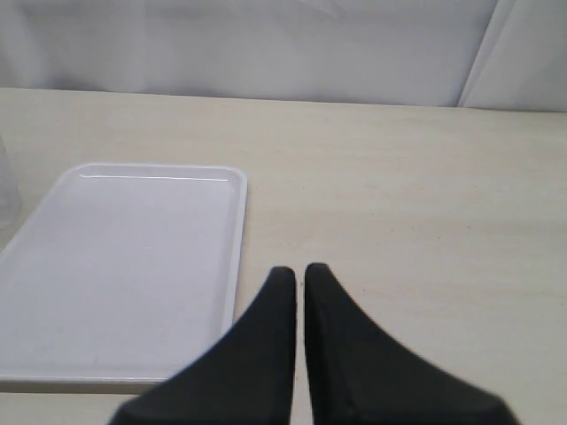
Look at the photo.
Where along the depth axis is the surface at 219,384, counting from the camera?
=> The estimated depth of the surface at 219,384 from the camera is 6.1 cm.
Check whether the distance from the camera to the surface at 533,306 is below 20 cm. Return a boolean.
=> False
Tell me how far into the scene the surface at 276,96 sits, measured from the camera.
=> Along the camera's viewing axis, the surface at 276,96 is 70.6 cm out.
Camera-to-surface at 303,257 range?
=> In camera coordinates, the surface at 303,257 has a depth of 40.8 cm.
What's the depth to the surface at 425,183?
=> The camera sees the surface at 425,183 at a depth of 52.0 cm.
